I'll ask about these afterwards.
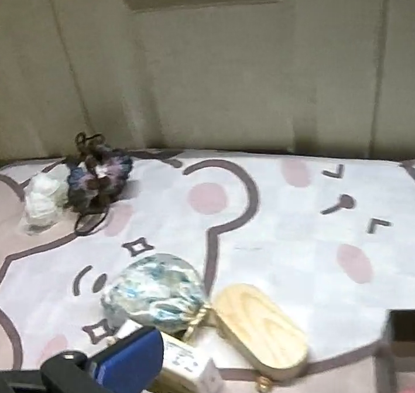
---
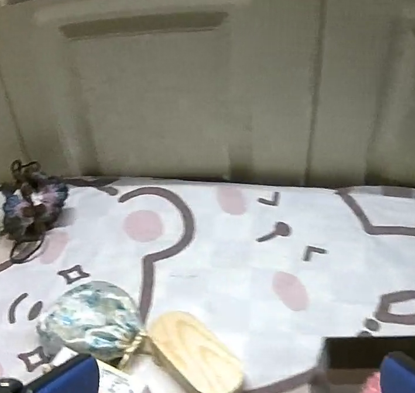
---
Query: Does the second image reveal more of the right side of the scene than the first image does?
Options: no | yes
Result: yes
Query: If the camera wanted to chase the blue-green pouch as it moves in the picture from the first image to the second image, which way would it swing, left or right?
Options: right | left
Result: left
